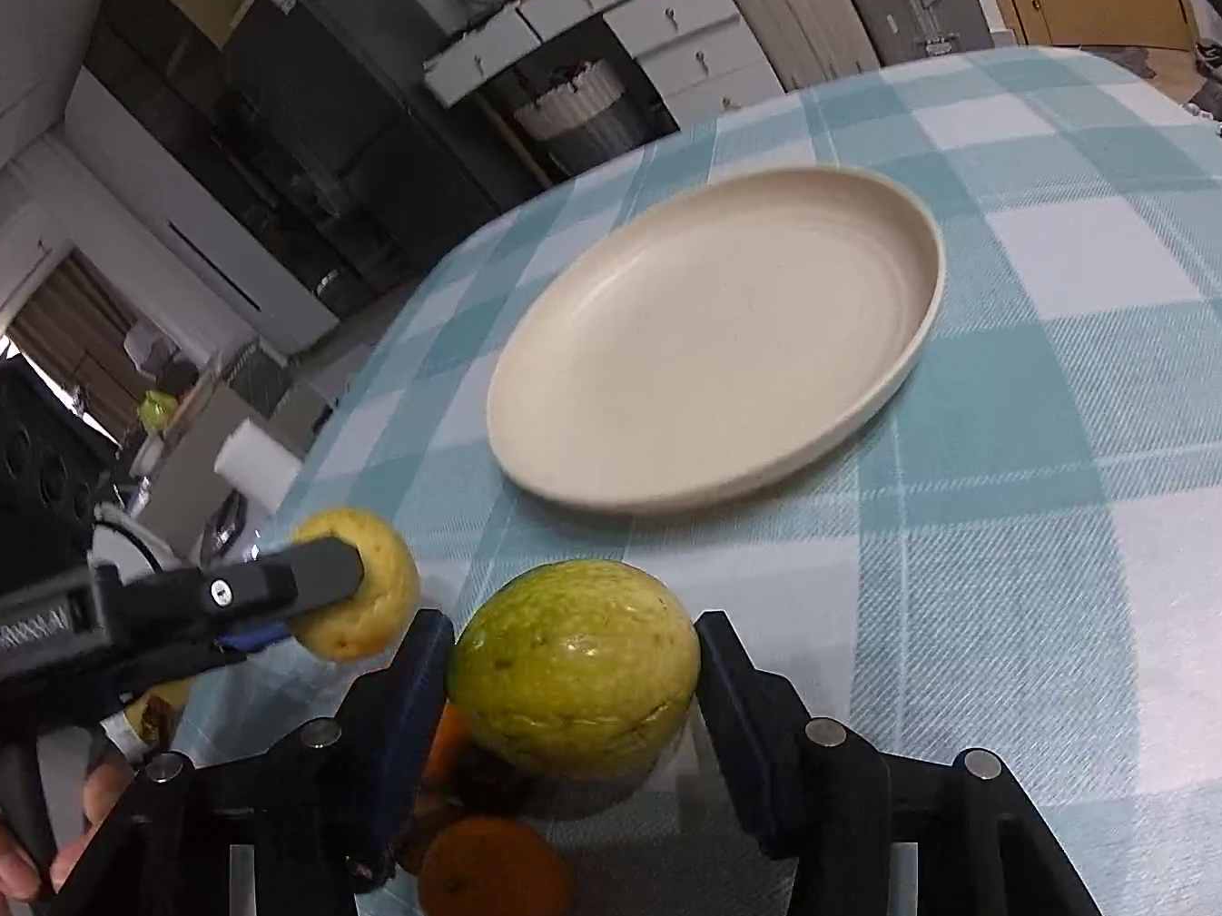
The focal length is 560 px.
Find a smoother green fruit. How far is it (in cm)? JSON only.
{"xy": [572, 675], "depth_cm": 9.7}
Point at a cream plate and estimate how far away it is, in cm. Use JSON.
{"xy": [724, 339], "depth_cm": 21.0}
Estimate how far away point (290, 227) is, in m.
2.432
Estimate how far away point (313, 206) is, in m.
2.282
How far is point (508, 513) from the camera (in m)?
0.231
